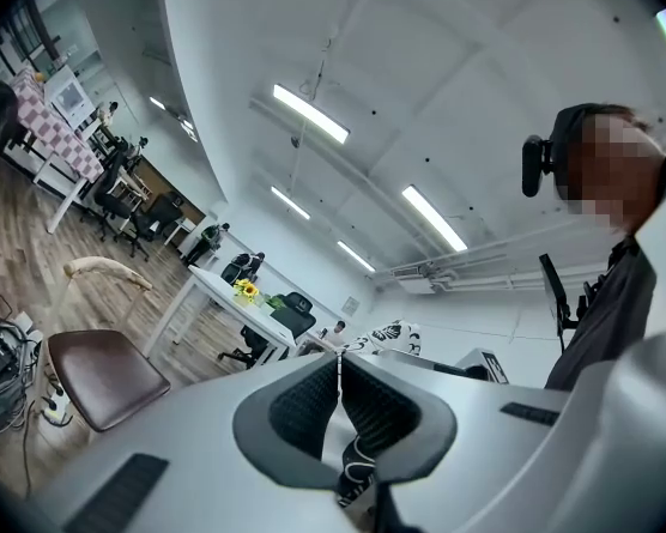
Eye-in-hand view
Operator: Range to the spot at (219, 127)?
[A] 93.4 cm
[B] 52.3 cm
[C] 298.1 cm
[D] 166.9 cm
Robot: C
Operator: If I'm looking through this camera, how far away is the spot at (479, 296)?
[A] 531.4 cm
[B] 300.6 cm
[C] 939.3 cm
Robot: B
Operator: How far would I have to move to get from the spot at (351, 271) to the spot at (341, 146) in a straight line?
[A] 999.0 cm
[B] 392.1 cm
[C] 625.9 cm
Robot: B
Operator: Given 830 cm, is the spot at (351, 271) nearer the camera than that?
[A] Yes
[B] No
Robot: A
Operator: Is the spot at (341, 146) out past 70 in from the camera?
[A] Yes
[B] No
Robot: A
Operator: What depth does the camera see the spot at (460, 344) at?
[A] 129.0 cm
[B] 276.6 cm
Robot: B
